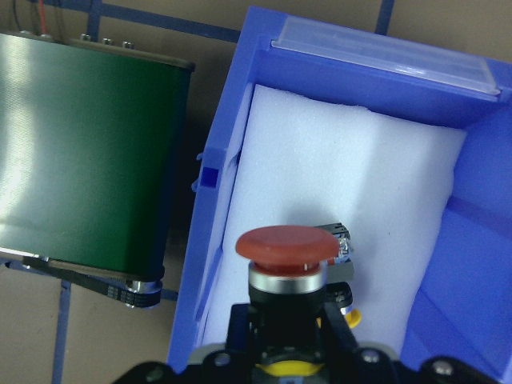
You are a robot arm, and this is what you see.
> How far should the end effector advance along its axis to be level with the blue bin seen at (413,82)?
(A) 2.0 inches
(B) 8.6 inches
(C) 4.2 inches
C
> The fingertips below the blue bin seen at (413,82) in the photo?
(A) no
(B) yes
B
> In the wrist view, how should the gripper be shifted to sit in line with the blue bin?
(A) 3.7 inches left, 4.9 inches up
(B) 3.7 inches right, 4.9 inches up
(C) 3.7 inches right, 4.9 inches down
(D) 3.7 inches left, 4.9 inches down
B
